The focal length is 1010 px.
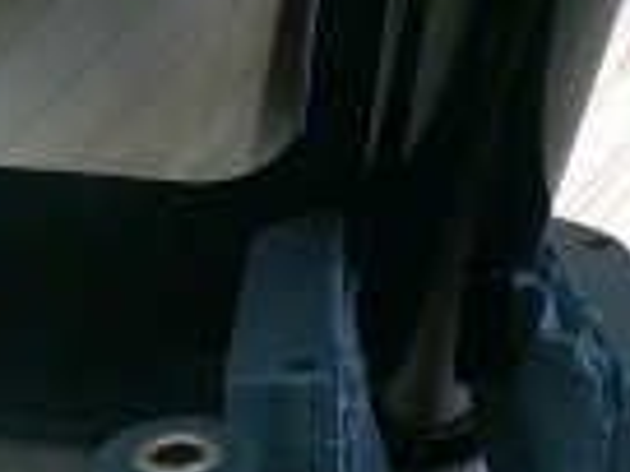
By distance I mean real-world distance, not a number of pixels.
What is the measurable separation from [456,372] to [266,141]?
0.216 feet

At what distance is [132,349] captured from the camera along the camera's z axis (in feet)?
0.353

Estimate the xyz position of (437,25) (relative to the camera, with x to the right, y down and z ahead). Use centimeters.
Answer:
(0.9, -1.5, 7.5)

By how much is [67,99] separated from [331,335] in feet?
0.288

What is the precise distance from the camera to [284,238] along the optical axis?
10.1cm

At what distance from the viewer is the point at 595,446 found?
7.8 cm

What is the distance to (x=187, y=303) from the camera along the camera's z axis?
0.113 m

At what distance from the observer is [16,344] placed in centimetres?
10.8

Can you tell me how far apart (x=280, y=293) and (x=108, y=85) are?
79 millimetres

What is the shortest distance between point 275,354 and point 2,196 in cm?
6.1

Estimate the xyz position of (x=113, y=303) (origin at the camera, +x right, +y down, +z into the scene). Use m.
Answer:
(-0.022, 0.008, 0.112)

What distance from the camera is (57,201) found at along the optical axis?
0.126 m

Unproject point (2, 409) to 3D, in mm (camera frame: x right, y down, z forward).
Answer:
(-31, 18, 102)

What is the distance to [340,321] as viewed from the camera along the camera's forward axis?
8.6cm

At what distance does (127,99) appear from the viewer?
0.157 metres

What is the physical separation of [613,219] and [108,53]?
8.2 cm

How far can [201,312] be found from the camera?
0.367ft
